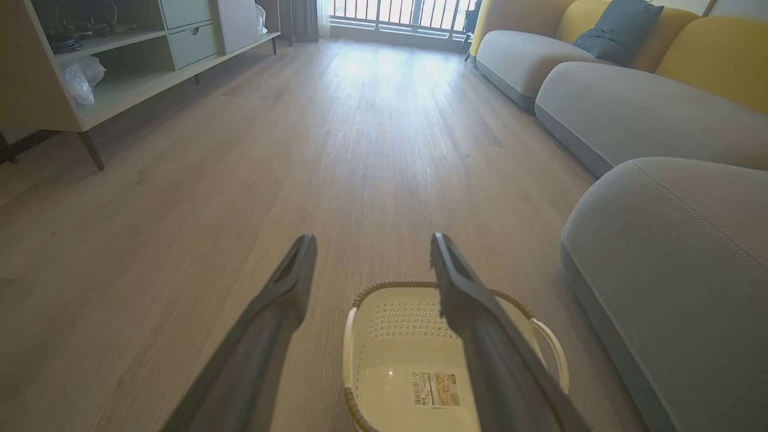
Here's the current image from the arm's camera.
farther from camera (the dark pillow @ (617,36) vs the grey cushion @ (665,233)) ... dark pillow
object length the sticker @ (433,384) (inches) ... 3.2
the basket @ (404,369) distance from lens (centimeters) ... 51.9
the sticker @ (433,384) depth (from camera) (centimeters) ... 50.3
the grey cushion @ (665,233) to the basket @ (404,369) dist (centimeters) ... 47.8
